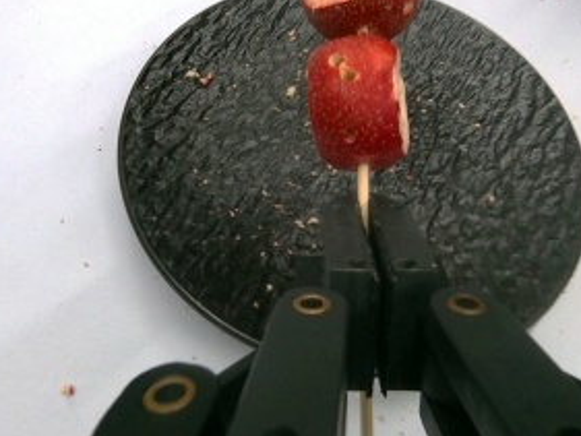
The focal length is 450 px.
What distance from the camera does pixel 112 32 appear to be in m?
0.245

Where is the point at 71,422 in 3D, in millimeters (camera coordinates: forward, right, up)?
(161, -76, -71)

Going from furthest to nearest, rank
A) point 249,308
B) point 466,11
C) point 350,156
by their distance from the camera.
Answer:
point 466,11 > point 249,308 > point 350,156

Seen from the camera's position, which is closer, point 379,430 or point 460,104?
point 379,430

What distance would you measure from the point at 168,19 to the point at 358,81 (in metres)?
0.201

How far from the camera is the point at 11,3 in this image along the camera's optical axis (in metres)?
0.250

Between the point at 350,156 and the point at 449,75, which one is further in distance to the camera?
the point at 449,75

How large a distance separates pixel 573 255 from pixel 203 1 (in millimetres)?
236

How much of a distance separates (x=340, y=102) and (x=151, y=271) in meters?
0.125

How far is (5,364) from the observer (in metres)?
0.168

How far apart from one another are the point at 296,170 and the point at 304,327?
14.1cm

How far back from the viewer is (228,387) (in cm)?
6.5

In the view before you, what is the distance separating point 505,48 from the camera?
23.1 centimetres

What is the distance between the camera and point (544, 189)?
19.7 centimetres

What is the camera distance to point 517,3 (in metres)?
0.285

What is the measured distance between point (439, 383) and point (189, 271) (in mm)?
112

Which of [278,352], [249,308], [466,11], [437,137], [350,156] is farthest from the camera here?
[466,11]

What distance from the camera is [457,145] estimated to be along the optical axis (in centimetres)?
21.4

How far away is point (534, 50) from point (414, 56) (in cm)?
9.0

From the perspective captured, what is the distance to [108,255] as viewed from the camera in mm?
189

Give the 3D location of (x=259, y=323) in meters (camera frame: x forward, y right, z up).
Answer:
(0.159, -0.011, -0.037)

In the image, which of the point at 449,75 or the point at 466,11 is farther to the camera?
the point at 466,11

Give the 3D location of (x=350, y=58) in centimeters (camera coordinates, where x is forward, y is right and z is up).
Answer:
(9.1, 1.2, 3.3)
